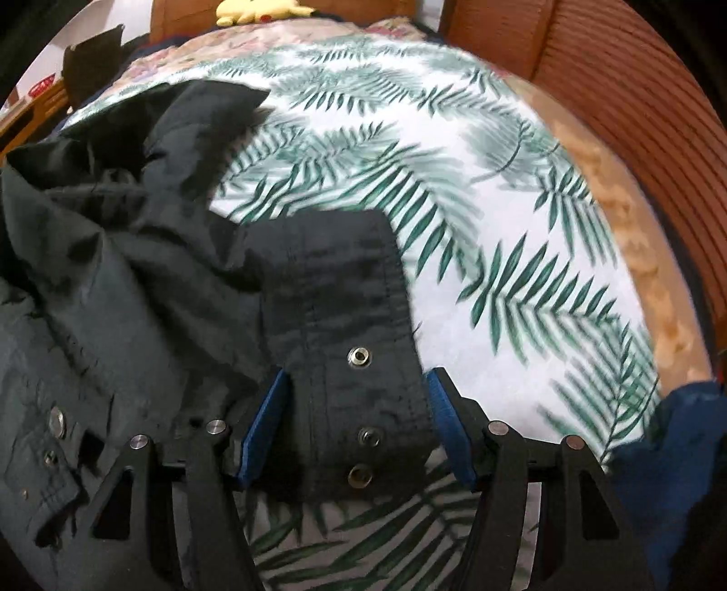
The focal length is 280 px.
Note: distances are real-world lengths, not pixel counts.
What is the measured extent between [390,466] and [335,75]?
1.334 feet

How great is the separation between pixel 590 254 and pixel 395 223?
0.129m

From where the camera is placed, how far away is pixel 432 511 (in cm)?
8.7

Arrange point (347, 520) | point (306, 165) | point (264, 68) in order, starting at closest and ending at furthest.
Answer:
point (347, 520)
point (306, 165)
point (264, 68)

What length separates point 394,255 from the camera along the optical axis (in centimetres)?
13.6

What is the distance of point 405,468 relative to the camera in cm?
9.3

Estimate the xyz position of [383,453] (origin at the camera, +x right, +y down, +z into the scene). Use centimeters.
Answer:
(1.0, 5.5, 9.0)

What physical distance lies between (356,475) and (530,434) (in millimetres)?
78

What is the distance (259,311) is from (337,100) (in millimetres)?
246

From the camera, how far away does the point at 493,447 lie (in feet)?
0.209

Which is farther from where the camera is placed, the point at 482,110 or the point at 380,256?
the point at 482,110

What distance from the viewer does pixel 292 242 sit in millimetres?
124

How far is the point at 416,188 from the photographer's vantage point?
167 millimetres

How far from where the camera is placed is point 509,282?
0.134 metres

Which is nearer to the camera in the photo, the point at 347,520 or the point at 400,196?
the point at 347,520

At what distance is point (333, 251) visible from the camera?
124 mm

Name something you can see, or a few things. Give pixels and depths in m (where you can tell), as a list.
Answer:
- leaf-print bedspread (500, 204): 0.155 m
- yellow plush toy (258, 9)

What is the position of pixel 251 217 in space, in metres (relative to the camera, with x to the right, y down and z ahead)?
(-0.065, -0.052, 0.159)
